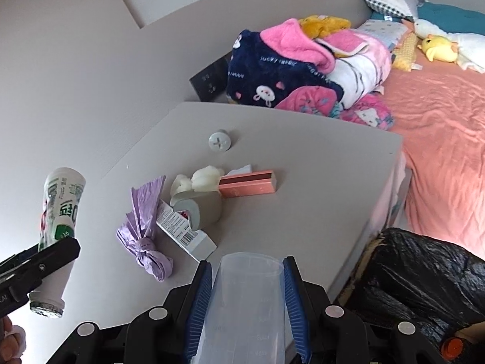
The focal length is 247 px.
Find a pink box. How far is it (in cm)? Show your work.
Pixel: (248, 185)
Endpoints: (218, 187), (276, 180)
Span in the image = √((276 − 218)² + (187 − 180)²) = 58 px
True span ≈ 6.8 cm
Distance = focal length × true span ÷ span in the image = 247 × 6.8 ÷ 58 = 29.0 cm
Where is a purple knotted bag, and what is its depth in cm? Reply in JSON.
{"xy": [145, 224], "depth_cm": 28.3}
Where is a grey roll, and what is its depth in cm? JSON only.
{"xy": [203, 208], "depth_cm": 23.8}
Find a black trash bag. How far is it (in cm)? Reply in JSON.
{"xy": [426, 289], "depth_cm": 27.9}
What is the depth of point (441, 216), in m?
0.578
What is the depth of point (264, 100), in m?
0.518
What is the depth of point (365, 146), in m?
0.271
